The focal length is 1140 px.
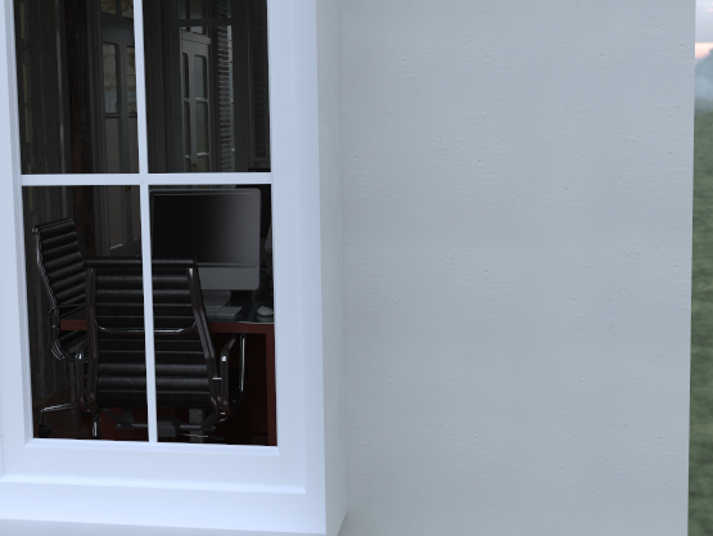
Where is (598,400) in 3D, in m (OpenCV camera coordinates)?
(0.49, 0.27, 2.34)

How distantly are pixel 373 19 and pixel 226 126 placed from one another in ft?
24.6

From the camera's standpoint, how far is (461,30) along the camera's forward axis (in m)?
2.28

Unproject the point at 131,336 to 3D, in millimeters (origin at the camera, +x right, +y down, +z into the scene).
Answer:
(-835, 252, 4212)

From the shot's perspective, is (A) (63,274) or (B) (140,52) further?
(A) (63,274)

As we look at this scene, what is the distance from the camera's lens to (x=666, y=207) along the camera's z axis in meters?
2.27

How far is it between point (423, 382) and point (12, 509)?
915mm

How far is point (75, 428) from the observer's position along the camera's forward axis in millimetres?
5582

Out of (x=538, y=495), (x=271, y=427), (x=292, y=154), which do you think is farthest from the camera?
(x=271, y=427)

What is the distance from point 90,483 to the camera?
239cm

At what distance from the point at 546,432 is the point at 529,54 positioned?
0.77 metres

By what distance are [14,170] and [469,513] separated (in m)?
1.19

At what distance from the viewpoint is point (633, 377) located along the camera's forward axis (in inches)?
91.6

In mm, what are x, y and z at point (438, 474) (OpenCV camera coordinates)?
(172, 434, 2412)

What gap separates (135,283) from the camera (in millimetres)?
4125

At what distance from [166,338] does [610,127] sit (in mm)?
2349

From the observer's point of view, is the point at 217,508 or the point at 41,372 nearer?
the point at 217,508

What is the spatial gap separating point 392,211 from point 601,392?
56 centimetres

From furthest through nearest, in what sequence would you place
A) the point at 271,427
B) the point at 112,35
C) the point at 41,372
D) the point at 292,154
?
the point at 112,35 > the point at 41,372 > the point at 271,427 > the point at 292,154

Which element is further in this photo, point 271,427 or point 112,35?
point 112,35

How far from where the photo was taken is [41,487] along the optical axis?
7.88 ft

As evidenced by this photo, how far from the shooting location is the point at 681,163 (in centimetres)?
225

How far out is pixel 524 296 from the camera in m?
2.33
